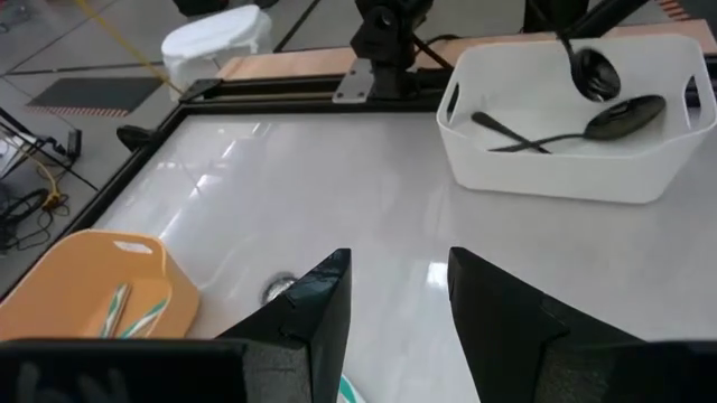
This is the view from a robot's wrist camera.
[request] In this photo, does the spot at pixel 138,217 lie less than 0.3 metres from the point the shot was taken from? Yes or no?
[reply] no
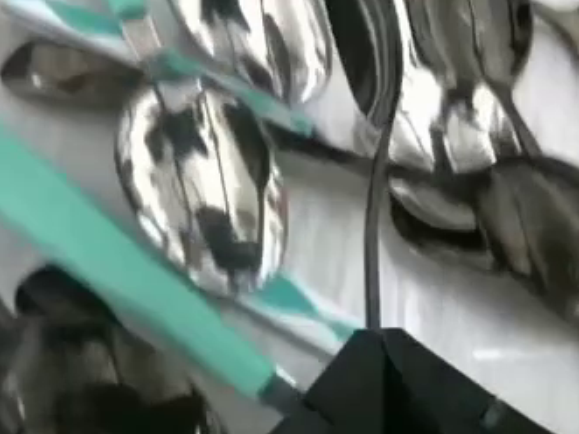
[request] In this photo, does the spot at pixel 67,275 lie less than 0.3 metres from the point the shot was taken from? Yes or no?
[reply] yes
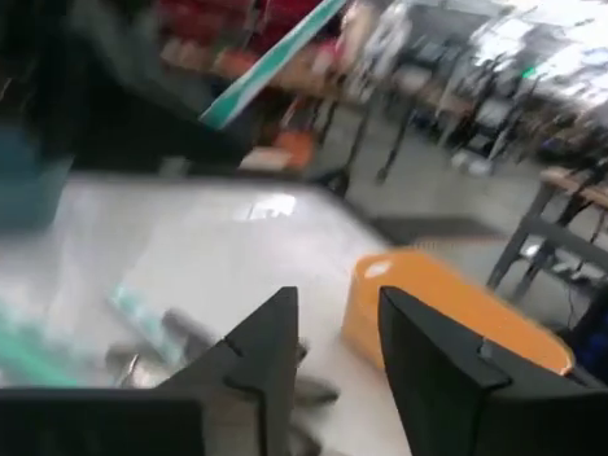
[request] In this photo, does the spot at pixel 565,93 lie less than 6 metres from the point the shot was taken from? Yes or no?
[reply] yes
